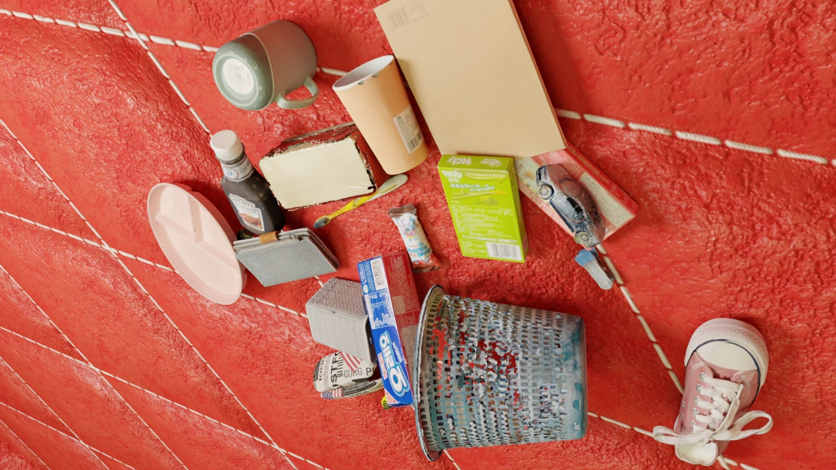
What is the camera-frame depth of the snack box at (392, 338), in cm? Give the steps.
Opposite edges: (379, 256), (412, 404)
Actual size across the view ≈ 21.2 cm
Size in pixels = √((412 − 379)² + (404 − 256)²) = 152 px
Focal length ≈ 600 px
Distance = focal length × actual size / size in pixels = 600 × 21.2 / 152 = 83.7 cm
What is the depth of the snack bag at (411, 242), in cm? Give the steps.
Opposite edges: (401, 206), (428, 271)
Actual size across the view ≈ 9.6 cm
Size in pixels = √((428 − 401)² + (271 − 206)²) = 70 px
Distance = focal length × actual size / size in pixels = 600 × 9.6 / 70 = 82.3 cm
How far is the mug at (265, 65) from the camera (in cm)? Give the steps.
Opposite edges: (212, 65), (317, 65)
Actual size across the view ≈ 12.6 cm
Size in pixels = 317 − 212 = 105 px
Distance = focal length × actual size / size in pixels = 600 × 12.6 / 105 = 72.0 cm
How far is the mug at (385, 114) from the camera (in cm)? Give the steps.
Opposite edges: (360, 65), (414, 167)
Actual size across the view ≈ 13.6 cm
Size in pixels = √((414 − 360)² + (167 − 65)²) = 115 px
Distance = focal length × actual size / size in pixels = 600 × 13.6 / 115 = 71.0 cm
